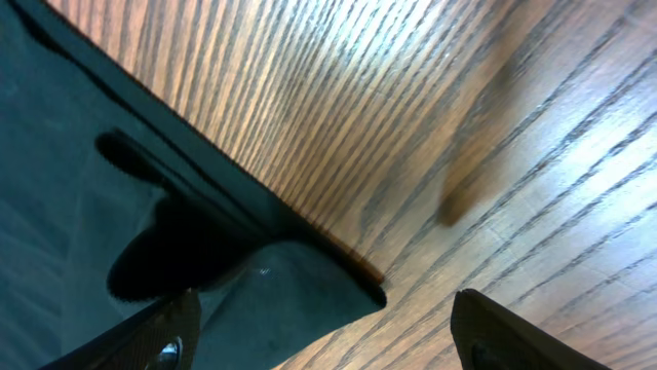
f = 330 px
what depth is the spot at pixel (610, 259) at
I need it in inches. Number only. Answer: 3.9
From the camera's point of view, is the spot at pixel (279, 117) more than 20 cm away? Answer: no
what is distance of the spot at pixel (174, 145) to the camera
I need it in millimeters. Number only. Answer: 128
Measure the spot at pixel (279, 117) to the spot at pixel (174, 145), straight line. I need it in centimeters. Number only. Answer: 4.8
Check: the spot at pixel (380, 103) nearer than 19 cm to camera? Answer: yes
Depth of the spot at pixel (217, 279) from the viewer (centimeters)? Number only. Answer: 15.5
